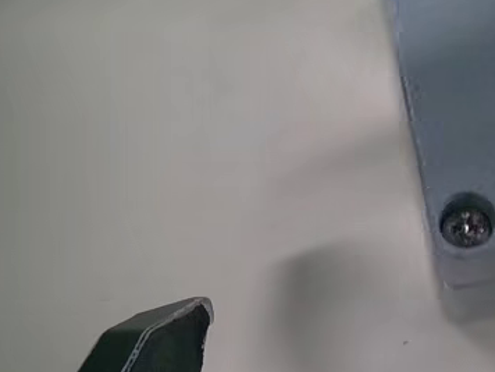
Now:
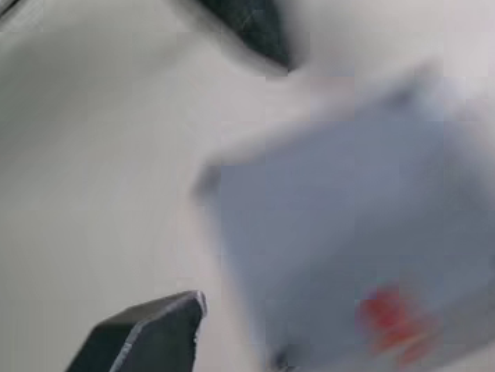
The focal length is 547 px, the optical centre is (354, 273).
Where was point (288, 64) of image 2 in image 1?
out of view
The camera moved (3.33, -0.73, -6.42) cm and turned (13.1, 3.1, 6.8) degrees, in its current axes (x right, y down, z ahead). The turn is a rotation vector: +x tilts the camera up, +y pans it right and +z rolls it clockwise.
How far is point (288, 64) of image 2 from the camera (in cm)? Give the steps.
In image 1: out of view, so can't triangulate
Depth by eye: about 18.0 cm
